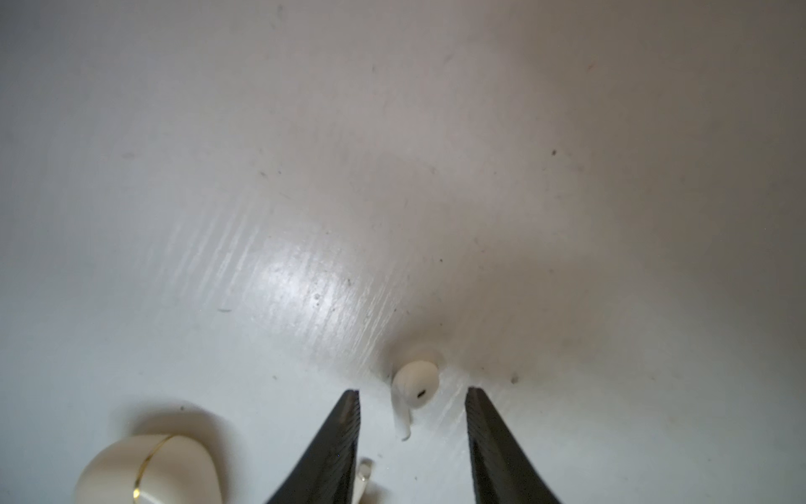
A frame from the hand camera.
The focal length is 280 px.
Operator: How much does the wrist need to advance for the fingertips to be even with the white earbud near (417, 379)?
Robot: 0.012 meters
